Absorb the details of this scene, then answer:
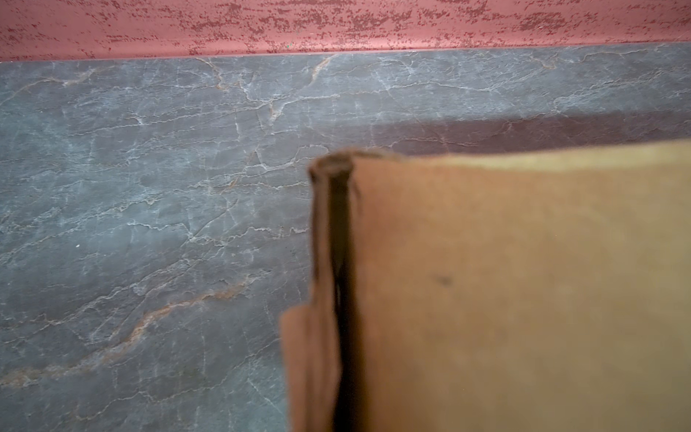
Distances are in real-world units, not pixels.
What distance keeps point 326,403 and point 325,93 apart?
258mm

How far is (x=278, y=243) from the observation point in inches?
7.74

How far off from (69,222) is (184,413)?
0.180 m

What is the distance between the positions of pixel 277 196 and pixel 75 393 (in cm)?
17.8

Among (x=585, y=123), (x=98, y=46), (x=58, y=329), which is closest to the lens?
(x=58, y=329)

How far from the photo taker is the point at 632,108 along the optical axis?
0.249 meters

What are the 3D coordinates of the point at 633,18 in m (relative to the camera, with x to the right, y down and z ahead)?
(0.335, -0.215, 0.292)

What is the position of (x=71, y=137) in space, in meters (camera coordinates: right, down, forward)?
(-0.274, -0.074, 0.240)

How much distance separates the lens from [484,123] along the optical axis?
244 mm

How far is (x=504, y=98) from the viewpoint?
10.09 inches

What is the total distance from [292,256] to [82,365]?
15.3cm

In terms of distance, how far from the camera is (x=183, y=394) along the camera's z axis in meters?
0.158

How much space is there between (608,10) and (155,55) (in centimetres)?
54.3

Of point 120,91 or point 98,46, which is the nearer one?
point 120,91

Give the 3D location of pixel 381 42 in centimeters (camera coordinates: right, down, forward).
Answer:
(4.5, -20.3, 30.7)

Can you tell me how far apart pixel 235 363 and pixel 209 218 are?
0.106 m

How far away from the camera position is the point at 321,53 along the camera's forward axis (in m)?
0.286

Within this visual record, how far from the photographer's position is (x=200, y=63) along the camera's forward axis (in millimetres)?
282

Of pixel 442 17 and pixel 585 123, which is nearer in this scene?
pixel 585 123

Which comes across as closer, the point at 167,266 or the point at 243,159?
the point at 167,266

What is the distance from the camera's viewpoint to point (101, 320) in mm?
175

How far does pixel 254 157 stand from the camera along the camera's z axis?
229mm

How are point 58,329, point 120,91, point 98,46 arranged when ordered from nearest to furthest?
point 58,329 < point 120,91 < point 98,46
